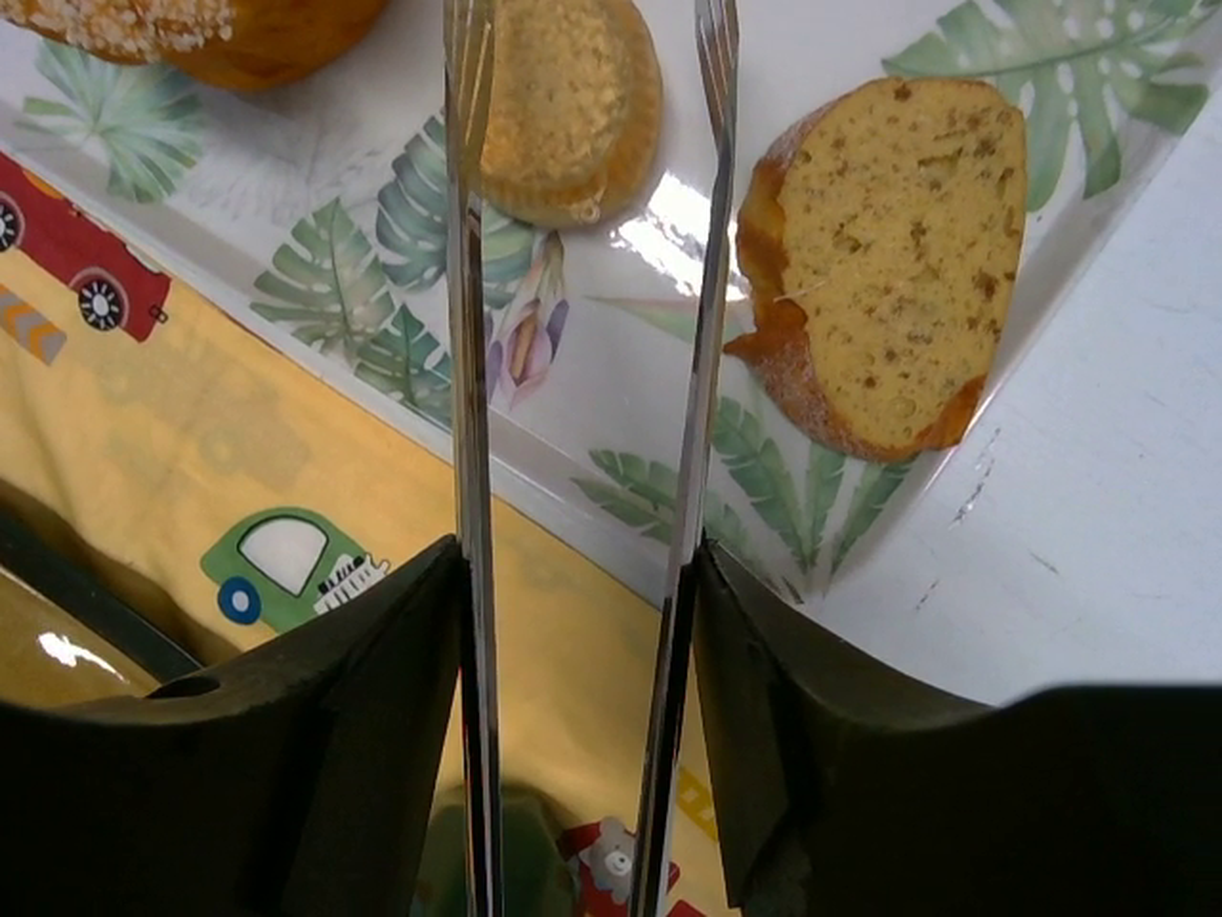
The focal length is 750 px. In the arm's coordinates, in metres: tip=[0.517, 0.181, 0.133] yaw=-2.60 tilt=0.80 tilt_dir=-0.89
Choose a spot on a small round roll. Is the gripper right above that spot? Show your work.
Small round roll: pixel (564, 96)
Where the gripper would land: (638, 489)
Gap right in the picture ≈ -0.017 m
Gap up in the picture ≈ 0.112 m
Picture right, in the arm's axes = (cos(yaw), sin(yaw)) = (cos(-2.60), sin(-2.60)) = (-0.857, -0.516)
Picture up, in the arm's axes = (-sin(yaw), cos(yaw)) = (0.516, -0.857)
Move = gap right × picture right + gap up × picture up = -0.017 × (-0.857, -0.516) + 0.112 × (0.516, -0.857) = (0.072, -0.087) m
Goal = tip + move = (0.517, 0.181) + (0.072, -0.087) = (0.589, 0.094) m
Length of the move = √(0.072² + (-0.087)²) = 0.113 m
Lined up (within 0.02 m)? 0.113 ≥ 0.02, so no
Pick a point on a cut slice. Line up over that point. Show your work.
Cut slice: pixel (888, 258)
Where the gripper would land: (638, 489)
Gap right in the picture ≈ 0.073 m
Gap up in the picture ≈ 0.071 m
Picture right, in the arm's axes = (cos(yaw), sin(yaw)) = (cos(-2.60), sin(-2.60)) = (-0.857, -0.516)
Picture up, in the arm's axes = (-sin(yaw), cos(yaw)) = (0.516, -0.857)
Move = gap right × picture right + gap up × picture up = 0.073 × (-0.857, -0.516) + 0.071 × (0.516, -0.857) = (-0.026, -0.099) m
Goal = tip + move = (0.517, 0.181) + (-0.026, -0.099) = (0.491, 0.082) m
Length of the move = √((-0.026)² + (-0.099)²) = 0.102 m
Lined up before the move (within 0.02 m)? 0.102 ≥ 0.02, so no
